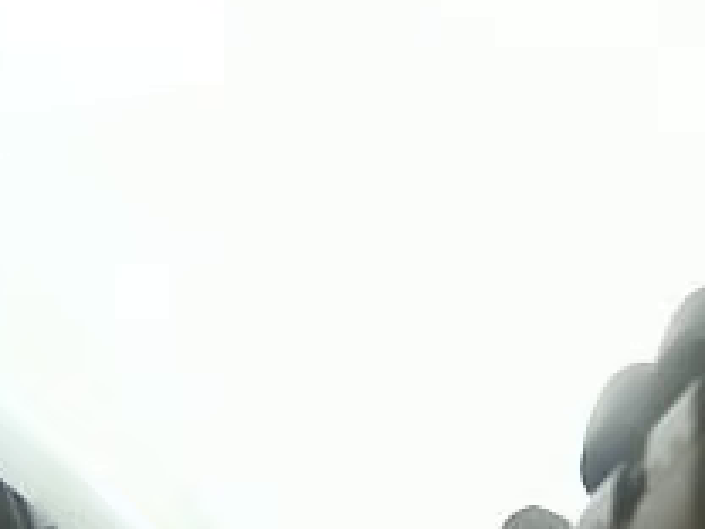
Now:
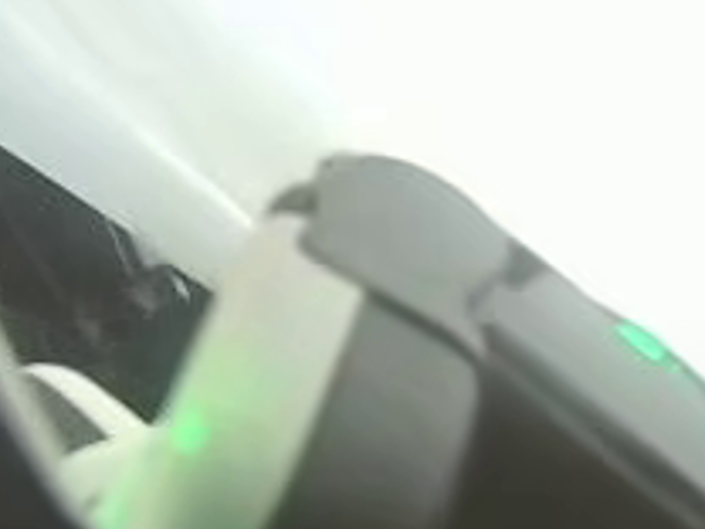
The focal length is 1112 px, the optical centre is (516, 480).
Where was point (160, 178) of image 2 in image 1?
[65, 464]
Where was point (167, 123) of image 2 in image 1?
[81, 425]
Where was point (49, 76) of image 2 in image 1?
out of view
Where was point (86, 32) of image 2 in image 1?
[33, 357]
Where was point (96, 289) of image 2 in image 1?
out of view
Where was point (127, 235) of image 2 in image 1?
[27, 506]
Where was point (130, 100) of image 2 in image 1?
[55, 406]
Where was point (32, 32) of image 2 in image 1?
out of view
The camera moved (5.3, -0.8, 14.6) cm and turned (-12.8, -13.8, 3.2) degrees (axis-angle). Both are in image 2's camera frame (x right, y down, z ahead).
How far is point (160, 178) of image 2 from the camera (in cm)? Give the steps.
Match in image 1: (65, 464)
Lens distortion: small
Without the rotation = (65, 464) rotated by (12.8, 13.8, -3.2) degrees = (341, 236)
Shift in x = 341 - 160 = 181 px
Pixels from centre = 341 - 516 = -175 px
Depth = (focal length * move right - pixels from centre * move ahead) / shift = (1112 * 5.3 - (-175) * 14.6) / 181 = (5893.6 - (-2555)) / 181 = 8448.6 / 181 = 46.7 cm
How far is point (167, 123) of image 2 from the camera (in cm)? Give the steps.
Match in image 1: (81, 425)
Lens distortion: small
Without the rotation = (81, 425) rotated by (12.8, 13.8, -3.2) degrees = (351, 196)
Shift in x = 351 - 167 = 184 px
Pixels from centre = 351 - 516 = -165 px
Depth = (focal length * move right - pixels from centre * move ahead) / shift = (1112 * 5.3 - (-165) * 14.6) / 184 = (5893.6 - (-2409)) / 184 = 8302.6 / 184 = 45.1 cm
